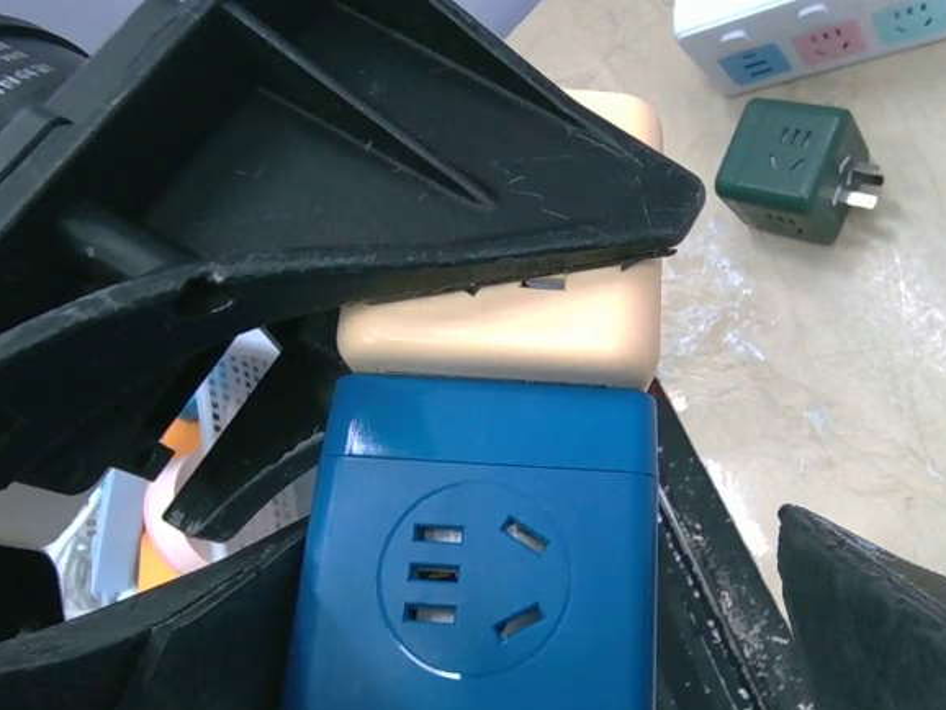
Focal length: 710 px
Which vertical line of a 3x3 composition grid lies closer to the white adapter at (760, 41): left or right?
Right

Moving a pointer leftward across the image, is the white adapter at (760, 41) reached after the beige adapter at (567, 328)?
No

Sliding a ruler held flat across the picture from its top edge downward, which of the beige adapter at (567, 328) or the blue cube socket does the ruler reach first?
The beige adapter

